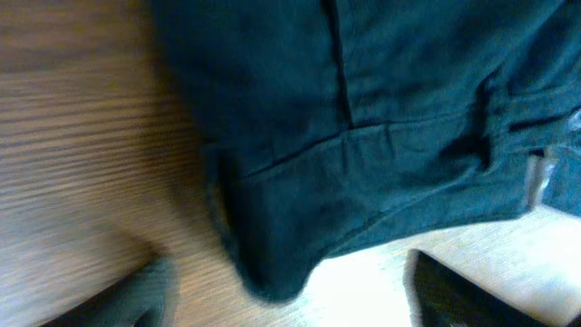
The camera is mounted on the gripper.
**Question:** How far apart are the point at x=231, y=21 and the point at x=265, y=38 in real space, point to point?
**Answer:** The direct distance between the point at x=231, y=21 and the point at x=265, y=38 works out to 0.012 m.

**Question:** In this picture, how far from the camera is the point at x=265, y=38?
**Answer:** Relative to the camera, the point at x=265, y=38 sits at a depth of 0.094 m.

**Question:** What depth would a depth sensor at the camera report for the point at x=231, y=21?
**Answer:** The point at x=231, y=21 is at a depth of 0.089 m.

